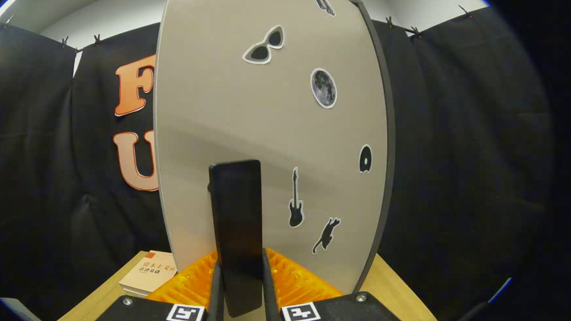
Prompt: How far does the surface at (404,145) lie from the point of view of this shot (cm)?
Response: ~80 cm.

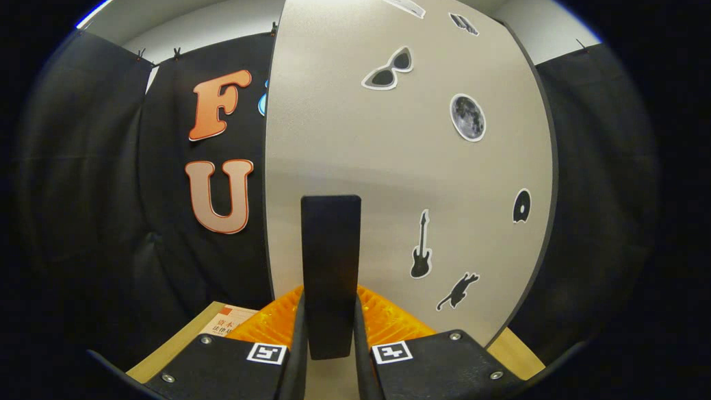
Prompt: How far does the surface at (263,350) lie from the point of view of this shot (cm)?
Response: ~6 cm.

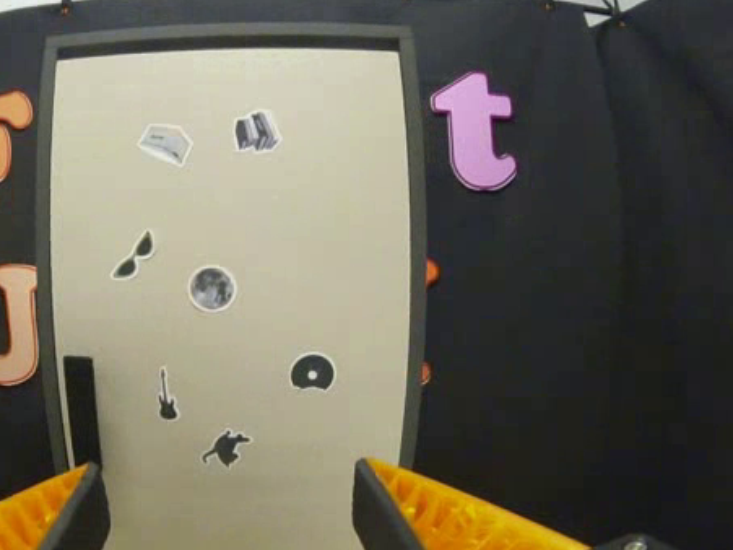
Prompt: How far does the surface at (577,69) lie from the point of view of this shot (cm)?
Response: ~107 cm.

